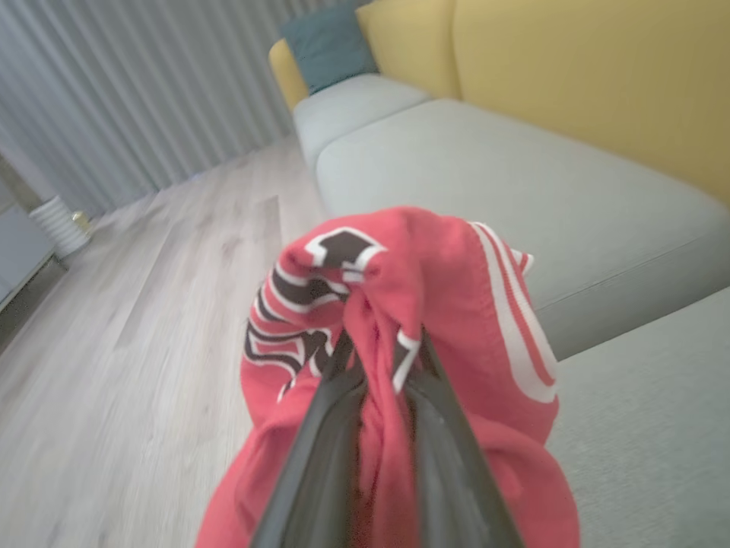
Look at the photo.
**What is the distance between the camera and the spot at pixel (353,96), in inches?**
71.0 in

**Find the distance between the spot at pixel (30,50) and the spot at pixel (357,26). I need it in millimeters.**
2384 mm

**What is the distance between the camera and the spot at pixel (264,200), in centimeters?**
220.1 cm

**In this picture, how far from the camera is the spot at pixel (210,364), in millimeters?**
1171 mm

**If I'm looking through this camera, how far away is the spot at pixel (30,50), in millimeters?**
2671 mm

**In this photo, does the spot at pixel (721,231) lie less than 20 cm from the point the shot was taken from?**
No

